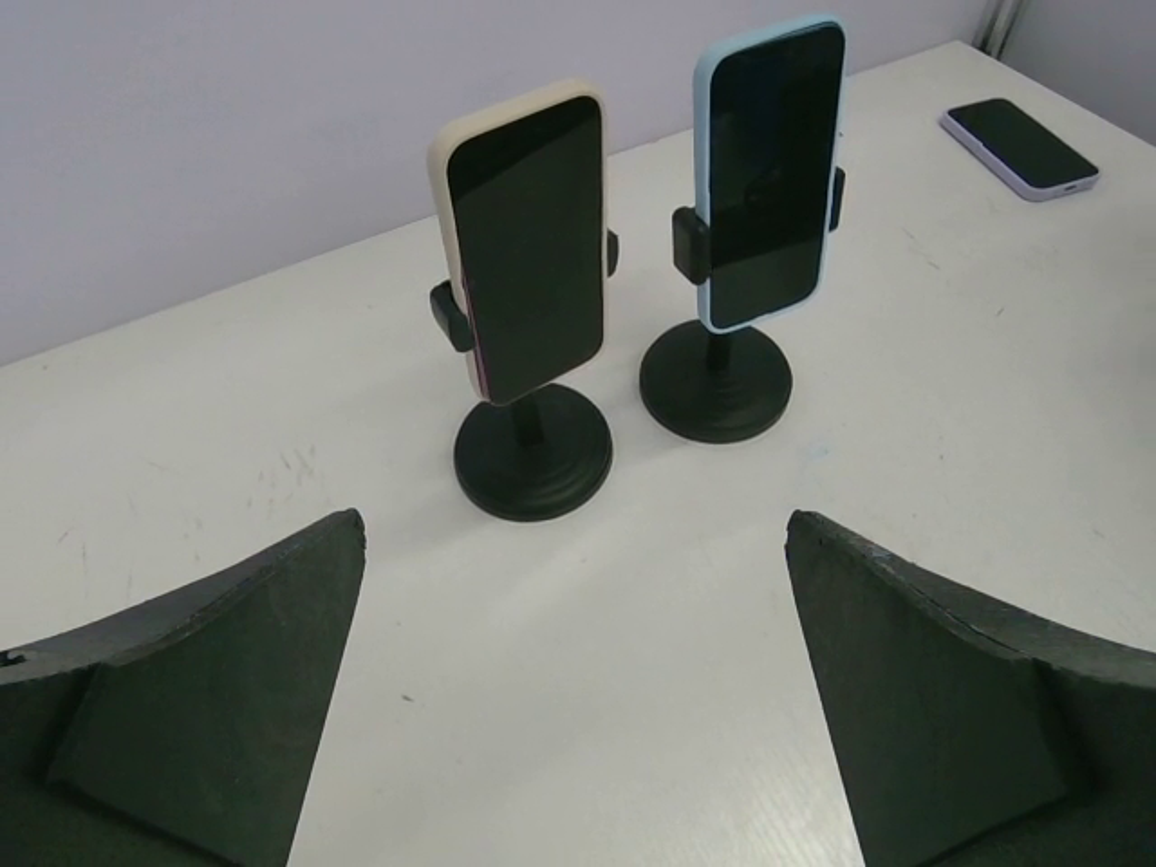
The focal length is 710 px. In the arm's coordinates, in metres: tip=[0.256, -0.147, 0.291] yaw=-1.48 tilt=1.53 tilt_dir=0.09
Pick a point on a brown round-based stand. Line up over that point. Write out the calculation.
Brown round-based stand: pixel (716, 389)
Where the gripper would land: (623, 795)
Offset right in the image ≈ 0.076 m
Offset up in the image ≈ 0.262 m
Image right, in the arm's axes = (cos(yaw), sin(yaw)) = (cos(-1.48), sin(-1.48)) = (0.091, -0.996)
Image up, in the arm's axes = (-sin(yaw), cos(yaw)) = (0.996, 0.091)
Move = offset right × image right + offset up × image up = 0.076 × (0.091, -0.996) + 0.262 × (0.996, 0.091) = (0.268, -0.052) m
New position = tip + move = (0.256, -0.147) + (0.268, -0.052) = (0.524, -0.199) m
Distance to move = √(0.268² + (-0.052)²) = 0.273 m
Lined up before moving (within 0.02 m)? 0.273 ≥ 0.02, so no
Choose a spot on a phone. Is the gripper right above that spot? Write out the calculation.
Phone: pixel (515, 167)
Where the gripper would land: (623, 795)
Offset right in the image ≈ -0.026 m
Offset up in the image ≈ 0.170 m
Image right, in the arm's axes = (cos(yaw), sin(yaw)) = (cos(-1.48), sin(-1.48)) = (0.091, -0.996)
Image up, in the arm's axes = (-sin(yaw), cos(yaw)) = (0.996, 0.091)
Move = offset right × image right + offset up × image up = -0.026 × (0.091, -0.996) + 0.170 × (0.996, 0.091) = (0.167, 0.041) m
New position = tip + move = (0.256, -0.147) + (0.167, 0.041) = (0.423, -0.106) m
Distance to move = √(0.167² + 0.041²) = 0.172 m
Lined up (within 0.02 m)? 0.172 ≥ 0.02, so no
